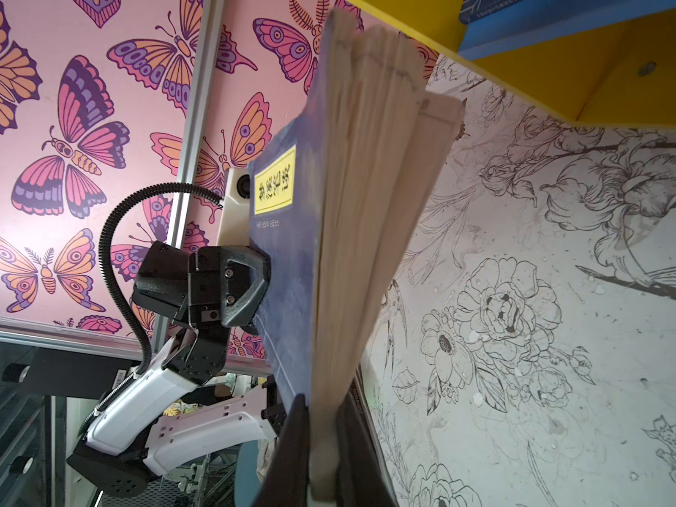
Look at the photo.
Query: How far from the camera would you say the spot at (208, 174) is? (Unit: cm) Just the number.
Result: 58.1
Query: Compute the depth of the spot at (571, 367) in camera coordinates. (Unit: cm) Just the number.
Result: 23.5
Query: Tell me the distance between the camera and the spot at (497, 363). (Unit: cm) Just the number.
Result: 29.0
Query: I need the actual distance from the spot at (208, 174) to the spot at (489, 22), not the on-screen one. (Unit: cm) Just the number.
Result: 54.2
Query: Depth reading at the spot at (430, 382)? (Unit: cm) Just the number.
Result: 36.2
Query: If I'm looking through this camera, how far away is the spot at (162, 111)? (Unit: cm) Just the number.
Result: 51.8
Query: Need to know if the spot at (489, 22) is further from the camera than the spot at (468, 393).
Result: no
